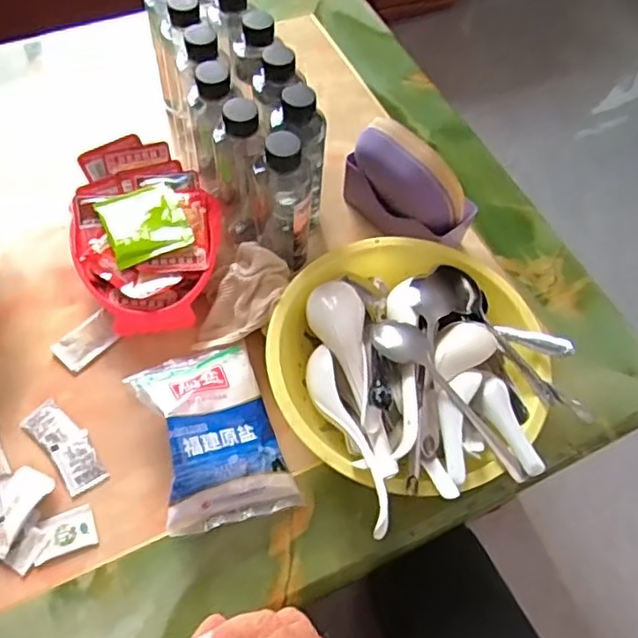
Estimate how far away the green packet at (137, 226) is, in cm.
63.5
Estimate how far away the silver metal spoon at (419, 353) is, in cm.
55.0
